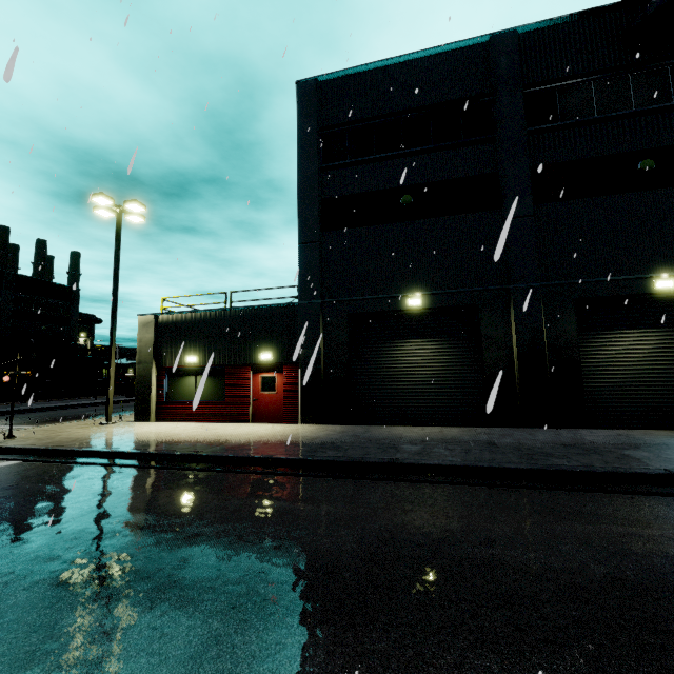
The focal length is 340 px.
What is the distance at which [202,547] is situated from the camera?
4.37m

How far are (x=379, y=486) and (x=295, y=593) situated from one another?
3460 mm

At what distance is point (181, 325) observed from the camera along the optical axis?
15.4 metres

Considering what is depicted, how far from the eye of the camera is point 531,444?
344 inches

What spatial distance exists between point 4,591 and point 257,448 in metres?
5.73

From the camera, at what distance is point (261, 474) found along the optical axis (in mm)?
7535

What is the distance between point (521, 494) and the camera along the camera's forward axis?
19.6 ft

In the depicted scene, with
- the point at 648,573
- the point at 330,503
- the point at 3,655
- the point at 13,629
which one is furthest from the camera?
the point at 330,503

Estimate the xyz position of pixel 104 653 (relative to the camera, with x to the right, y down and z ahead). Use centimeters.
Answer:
(-186, 254, 270)

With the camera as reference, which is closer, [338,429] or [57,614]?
[57,614]

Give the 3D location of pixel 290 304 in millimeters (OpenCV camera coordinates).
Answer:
(-1958, -1342, 14078)

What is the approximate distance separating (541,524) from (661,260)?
1131 cm

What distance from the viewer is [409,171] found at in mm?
13547

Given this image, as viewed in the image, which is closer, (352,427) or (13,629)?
(13,629)

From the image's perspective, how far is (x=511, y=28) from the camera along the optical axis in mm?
12867

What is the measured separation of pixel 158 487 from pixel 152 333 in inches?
412

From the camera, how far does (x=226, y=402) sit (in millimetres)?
14461

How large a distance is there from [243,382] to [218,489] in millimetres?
7979

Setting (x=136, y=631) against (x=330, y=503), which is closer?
(x=136, y=631)

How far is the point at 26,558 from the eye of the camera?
418cm

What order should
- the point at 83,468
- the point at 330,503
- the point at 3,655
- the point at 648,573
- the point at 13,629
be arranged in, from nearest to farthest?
the point at 3,655 < the point at 13,629 < the point at 648,573 < the point at 330,503 < the point at 83,468

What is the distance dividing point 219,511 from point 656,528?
6.37 m

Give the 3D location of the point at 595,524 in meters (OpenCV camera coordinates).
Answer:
(3.64, 2.65, 4.75)
